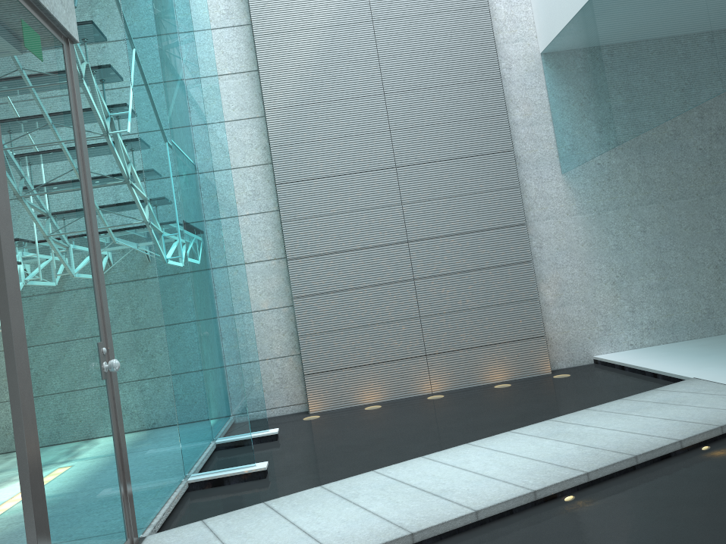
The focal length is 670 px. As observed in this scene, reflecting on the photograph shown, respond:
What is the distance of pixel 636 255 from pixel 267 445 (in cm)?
351

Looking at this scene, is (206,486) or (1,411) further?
(1,411)

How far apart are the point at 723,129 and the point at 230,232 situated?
4.38m

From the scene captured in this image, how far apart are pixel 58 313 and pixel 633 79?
3.73 meters

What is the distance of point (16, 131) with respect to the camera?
2084 millimetres

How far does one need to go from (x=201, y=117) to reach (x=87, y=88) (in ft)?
2.90

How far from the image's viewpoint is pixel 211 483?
3.58 metres

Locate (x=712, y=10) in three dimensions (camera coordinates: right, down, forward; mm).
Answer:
(1796, -1346, 3419)

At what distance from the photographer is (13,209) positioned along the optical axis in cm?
199

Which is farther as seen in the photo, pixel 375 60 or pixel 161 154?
pixel 375 60

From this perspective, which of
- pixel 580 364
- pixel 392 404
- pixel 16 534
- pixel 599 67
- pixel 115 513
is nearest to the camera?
pixel 115 513

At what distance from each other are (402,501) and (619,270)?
150 inches

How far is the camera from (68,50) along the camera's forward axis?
269 centimetres

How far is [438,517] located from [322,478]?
3.65ft

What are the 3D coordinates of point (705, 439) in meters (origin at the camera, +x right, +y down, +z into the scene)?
(1.50, 0.74, 3.00)

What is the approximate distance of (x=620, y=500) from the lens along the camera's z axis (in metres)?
2.51

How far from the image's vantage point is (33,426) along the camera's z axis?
1.90 metres

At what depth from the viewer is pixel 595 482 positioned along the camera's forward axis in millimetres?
2726

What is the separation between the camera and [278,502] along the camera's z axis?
9.61 feet

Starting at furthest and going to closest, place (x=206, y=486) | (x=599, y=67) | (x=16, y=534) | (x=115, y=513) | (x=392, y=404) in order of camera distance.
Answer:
(x=392, y=404), (x=599, y=67), (x=206, y=486), (x=16, y=534), (x=115, y=513)

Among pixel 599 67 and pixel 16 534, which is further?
pixel 599 67

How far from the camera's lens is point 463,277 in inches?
217

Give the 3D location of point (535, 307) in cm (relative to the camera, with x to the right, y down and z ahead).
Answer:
(141, 29, 553)
